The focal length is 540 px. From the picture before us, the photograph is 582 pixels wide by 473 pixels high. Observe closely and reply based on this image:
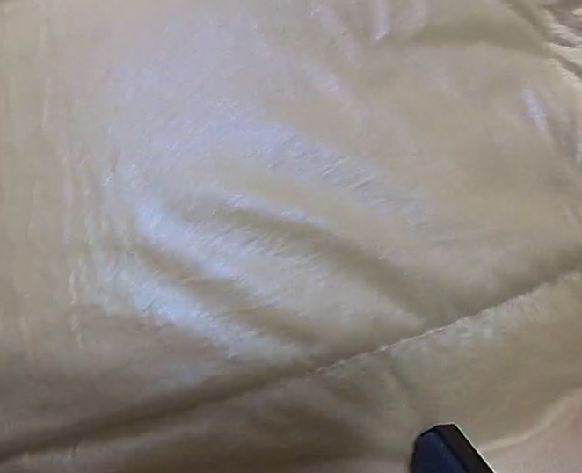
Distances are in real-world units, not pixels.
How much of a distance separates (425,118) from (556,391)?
85 mm

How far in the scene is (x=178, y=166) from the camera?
10.2 centimetres

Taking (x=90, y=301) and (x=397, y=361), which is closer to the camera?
(x=90, y=301)

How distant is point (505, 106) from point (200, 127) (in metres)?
0.103

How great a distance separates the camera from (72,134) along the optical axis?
98 mm

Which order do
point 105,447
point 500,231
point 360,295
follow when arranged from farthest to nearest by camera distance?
point 500,231 → point 360,295 → point 105,447

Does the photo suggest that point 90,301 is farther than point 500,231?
No

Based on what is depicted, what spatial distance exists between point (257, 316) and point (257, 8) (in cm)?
7.6

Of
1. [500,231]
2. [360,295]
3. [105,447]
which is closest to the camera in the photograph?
[105,447]

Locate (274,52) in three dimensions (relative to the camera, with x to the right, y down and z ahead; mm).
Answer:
(-3, -43, 123)

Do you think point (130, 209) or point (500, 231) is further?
point (500, 231)

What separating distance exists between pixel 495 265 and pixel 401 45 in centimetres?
6.5

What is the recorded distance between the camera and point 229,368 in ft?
0.316

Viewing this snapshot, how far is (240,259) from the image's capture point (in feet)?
0.333

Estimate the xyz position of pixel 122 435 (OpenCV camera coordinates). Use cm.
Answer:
(-2.9, 3.6, 8.8)

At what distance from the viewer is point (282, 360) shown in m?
0.101

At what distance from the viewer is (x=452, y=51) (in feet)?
0.511

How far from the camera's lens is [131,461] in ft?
0.284

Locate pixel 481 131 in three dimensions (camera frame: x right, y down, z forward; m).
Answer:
(0.055, -0.030, 0.147)

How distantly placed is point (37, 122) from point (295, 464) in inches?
3.36

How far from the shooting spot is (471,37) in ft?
0.536

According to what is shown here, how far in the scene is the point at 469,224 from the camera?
130 millimetres

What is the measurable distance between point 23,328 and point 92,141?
3.8 cm
